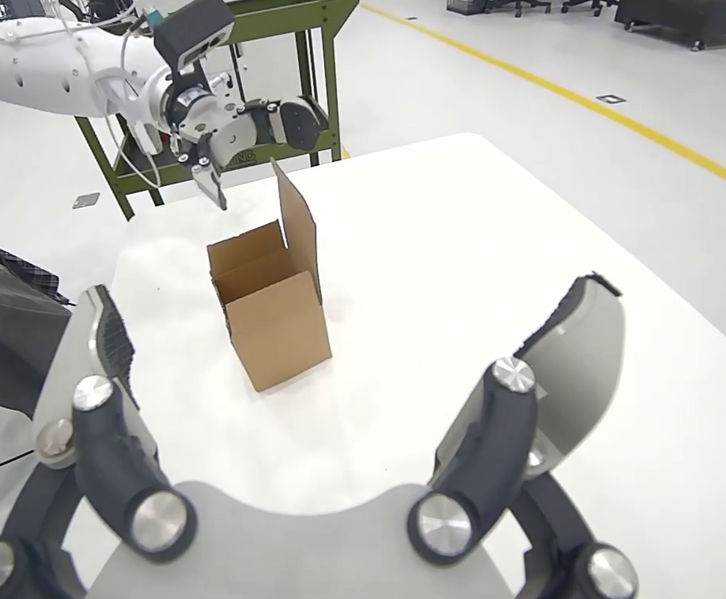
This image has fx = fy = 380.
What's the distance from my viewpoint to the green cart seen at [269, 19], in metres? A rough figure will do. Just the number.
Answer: 0.79
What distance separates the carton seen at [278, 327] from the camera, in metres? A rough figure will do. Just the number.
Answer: 0.30
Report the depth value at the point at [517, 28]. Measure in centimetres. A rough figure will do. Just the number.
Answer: 312
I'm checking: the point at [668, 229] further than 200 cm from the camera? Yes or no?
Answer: No
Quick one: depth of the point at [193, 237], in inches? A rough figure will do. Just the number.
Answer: 20
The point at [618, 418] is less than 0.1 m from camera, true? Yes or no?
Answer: No
